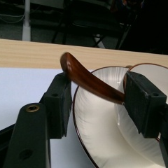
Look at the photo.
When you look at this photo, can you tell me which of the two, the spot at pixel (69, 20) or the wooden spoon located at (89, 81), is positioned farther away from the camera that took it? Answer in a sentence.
Of the two, the spot at pixel (69, 20) and the wooden spoon located at (89, 81), the farther is the spot at pixel (69, 20).
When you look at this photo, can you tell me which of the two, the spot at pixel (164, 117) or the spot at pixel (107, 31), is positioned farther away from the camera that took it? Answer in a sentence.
Of the two, the spot at pixel (164, 117) and the spot at pixel (107, 31), the farther is the spot at pixel (107, 31).
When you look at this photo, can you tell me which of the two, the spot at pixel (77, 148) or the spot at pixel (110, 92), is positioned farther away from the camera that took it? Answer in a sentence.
Of the two, the spot at pixel (77, 148) and the spot at pixel (110, 92), the farther is the spot at pixel (77, 148).
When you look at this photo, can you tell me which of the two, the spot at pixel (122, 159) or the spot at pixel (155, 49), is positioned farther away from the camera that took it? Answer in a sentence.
Of the two, the spot at pixel (122, 159) and the spot at pixel (155, 49), the farther is the spot at pixel (155, 49).
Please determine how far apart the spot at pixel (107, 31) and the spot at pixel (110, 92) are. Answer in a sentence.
A string stretched from the spot at pixel (107, 31) to the spot at pixel (110, 92) would measure 1002 mm.
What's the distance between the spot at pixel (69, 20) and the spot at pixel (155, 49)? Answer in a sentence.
In the real scene, the spot at pixel (69, 20) and the spot at pixel (155, 49) are separated by 707 mm, point to point.
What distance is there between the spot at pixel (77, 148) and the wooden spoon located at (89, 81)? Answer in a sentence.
Measured in 3D, the distance from the spot at pixel (77, 148) to the wooden spoon located at (89, 81) is 98 mm.
